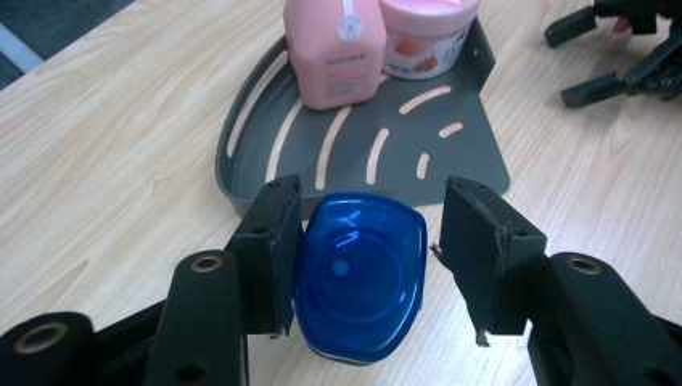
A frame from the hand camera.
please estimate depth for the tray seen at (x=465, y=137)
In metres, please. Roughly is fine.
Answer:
0.30 m
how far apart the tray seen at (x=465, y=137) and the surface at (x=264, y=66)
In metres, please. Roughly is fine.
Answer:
0.18 m
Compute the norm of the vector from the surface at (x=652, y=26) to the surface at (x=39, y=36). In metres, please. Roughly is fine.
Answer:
1.66 m
